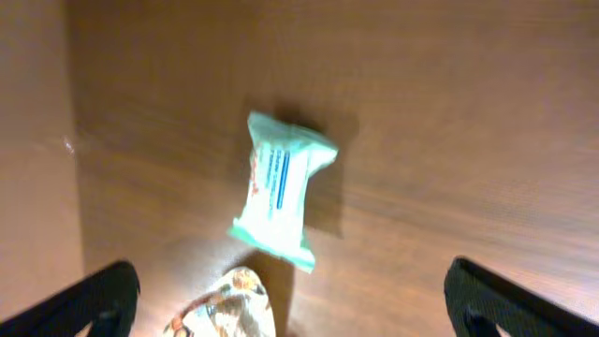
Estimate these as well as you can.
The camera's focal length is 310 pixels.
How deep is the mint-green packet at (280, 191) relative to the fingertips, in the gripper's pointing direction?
Roughly 145 millimetres.

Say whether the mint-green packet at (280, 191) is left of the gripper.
Yes.

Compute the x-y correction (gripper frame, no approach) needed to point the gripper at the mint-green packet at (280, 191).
Left by 16 millimetres / down by 54 millimetres.

